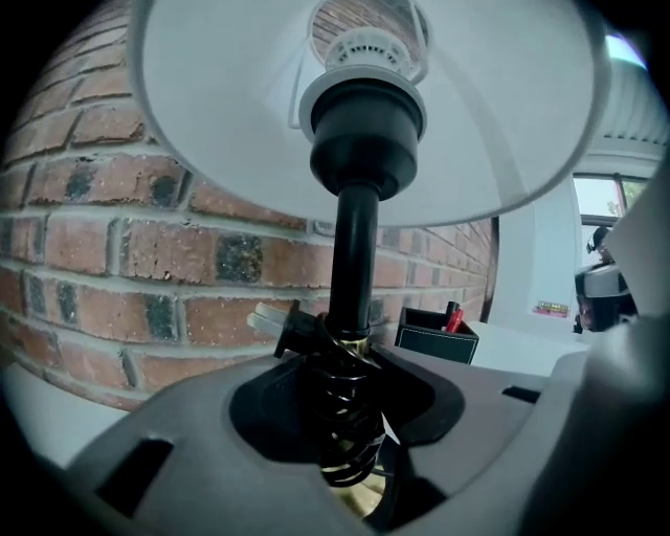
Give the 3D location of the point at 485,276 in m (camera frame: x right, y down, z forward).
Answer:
(0.931, 0.053, 0.792)

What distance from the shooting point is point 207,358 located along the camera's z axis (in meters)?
0.113

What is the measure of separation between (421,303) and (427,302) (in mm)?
31

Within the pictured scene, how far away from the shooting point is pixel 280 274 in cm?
14.9

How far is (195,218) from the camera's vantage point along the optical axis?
0.102 meters

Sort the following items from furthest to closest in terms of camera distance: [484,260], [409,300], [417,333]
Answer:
[484,260] → [409,300] → [417,333]

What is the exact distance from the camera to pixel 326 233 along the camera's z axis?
0.562 ft

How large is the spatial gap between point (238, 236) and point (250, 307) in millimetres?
66

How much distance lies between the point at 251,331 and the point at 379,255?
18.4cm

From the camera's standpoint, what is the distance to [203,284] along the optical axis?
0.111 metres

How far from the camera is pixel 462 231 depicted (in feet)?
1.406

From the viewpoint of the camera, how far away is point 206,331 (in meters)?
0.113

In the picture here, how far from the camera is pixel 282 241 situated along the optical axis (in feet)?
0.480

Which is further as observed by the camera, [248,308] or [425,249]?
[425,249]

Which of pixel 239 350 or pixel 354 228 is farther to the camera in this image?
pixel 239 350

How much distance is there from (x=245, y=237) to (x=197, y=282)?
0.188ft

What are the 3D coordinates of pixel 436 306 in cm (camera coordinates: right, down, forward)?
(24.3, 9.4, 35.3)
